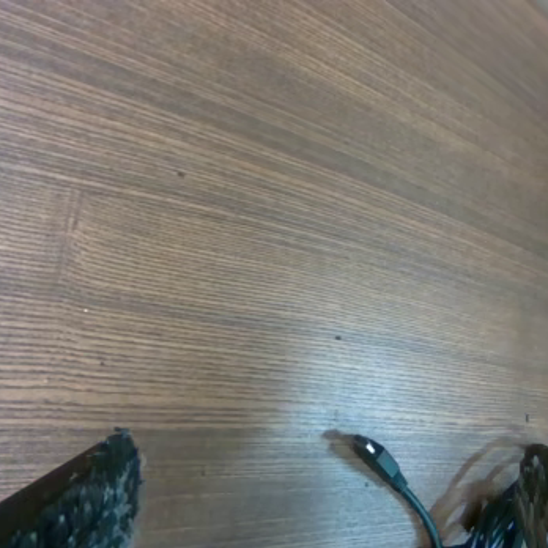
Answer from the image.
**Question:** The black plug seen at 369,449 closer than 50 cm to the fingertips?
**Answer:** yep

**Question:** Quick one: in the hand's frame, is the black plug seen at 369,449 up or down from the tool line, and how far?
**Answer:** down by 15.2 cm

